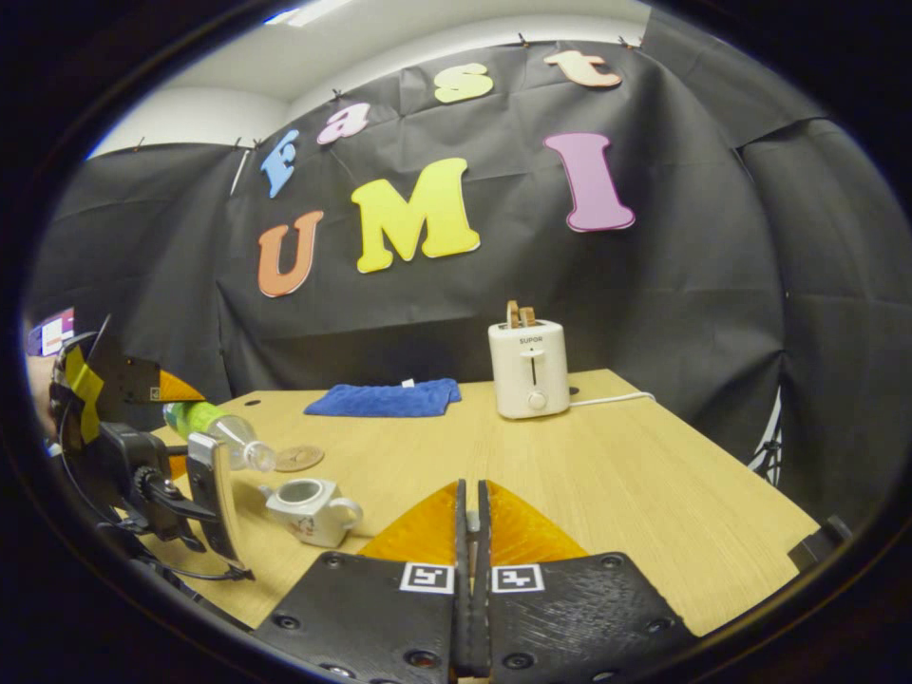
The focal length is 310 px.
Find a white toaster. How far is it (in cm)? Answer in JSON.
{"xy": [526, 348], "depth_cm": 49.7}
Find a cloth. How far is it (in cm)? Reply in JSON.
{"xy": [370, 402], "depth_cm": 68.0}
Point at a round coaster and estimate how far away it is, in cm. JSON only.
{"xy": [298, 457], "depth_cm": 42.3}
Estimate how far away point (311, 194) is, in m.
0.88
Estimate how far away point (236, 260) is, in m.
1.06
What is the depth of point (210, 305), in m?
1.08
